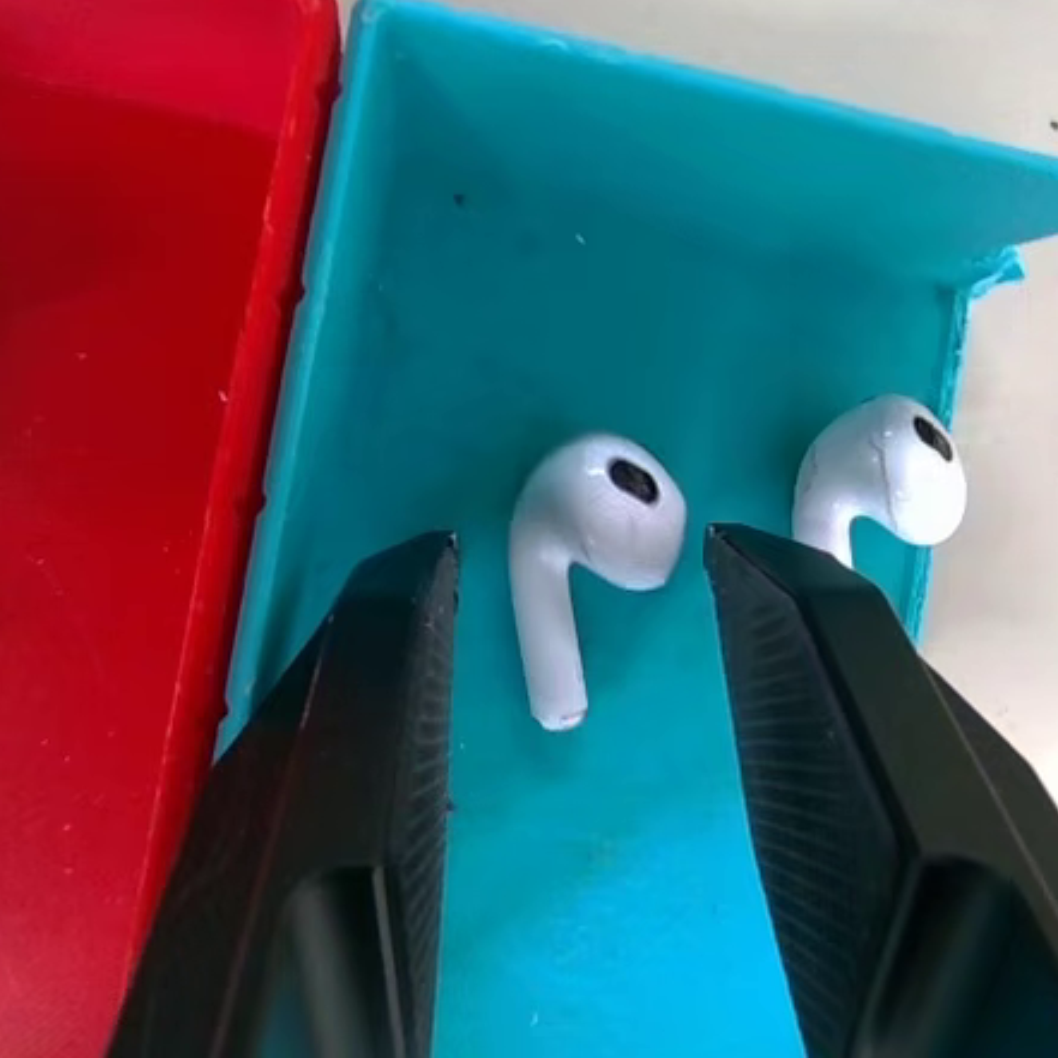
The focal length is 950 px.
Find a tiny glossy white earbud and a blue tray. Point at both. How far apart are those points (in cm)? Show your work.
Tiny glossy white earbud: at (881, 464), depth: about 11.5 cm
Blue tray: at (579, 236), depth: about 12.6 cm
Offset across the image: about 4.7 cm
Depth offset = 12.6 - 11.5 = 1.1 cm
Distance = sqrt(offset across the image^2 + depth offset^2) = sqrt(4.7^2 + 1.1^2) = 4.8 cm
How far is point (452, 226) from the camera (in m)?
0.123
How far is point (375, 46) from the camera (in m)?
0.091
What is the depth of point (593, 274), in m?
0.126
